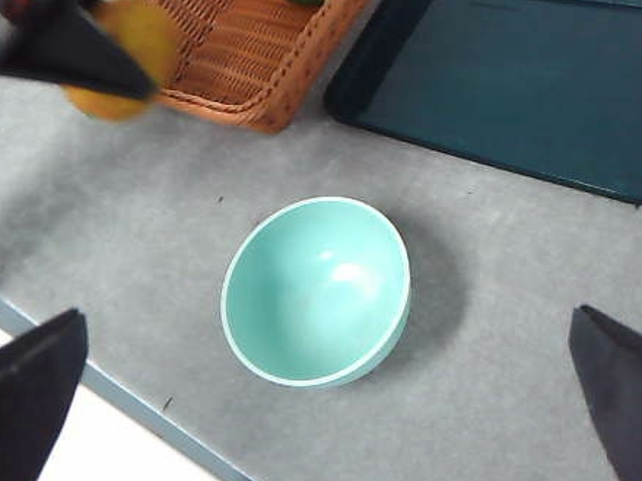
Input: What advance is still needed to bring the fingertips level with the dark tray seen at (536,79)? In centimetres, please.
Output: 36.3 cm
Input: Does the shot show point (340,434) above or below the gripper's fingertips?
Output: below
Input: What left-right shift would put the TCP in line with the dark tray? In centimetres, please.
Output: 15.0 cm to the right
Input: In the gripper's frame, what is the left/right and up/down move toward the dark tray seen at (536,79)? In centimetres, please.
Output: 15.0 cm to the right, then 3.9 cm down
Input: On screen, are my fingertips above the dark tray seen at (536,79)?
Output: no
